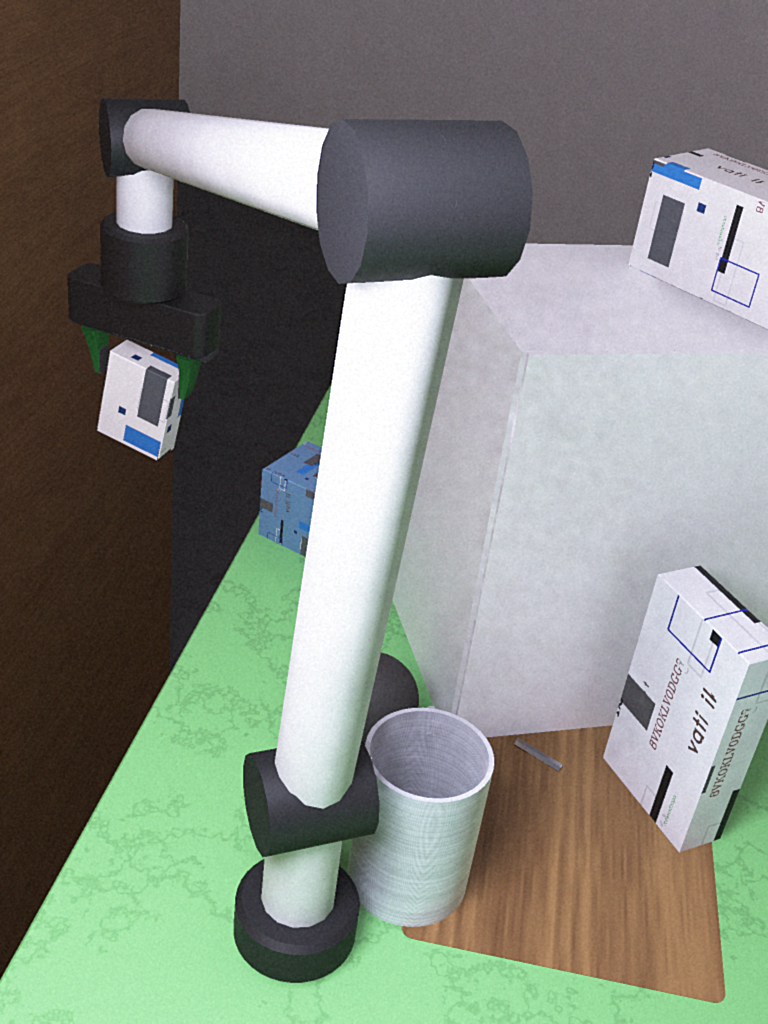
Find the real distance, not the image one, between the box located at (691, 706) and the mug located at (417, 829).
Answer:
about 8.5 in
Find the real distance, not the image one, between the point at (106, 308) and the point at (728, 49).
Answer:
about 98.5 in
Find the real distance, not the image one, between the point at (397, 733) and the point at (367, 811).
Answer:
about 4.3 in
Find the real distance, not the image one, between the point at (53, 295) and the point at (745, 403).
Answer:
about 32.0 in
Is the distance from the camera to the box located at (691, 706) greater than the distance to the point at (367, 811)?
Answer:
yes
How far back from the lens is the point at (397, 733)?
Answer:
about 30.2 in
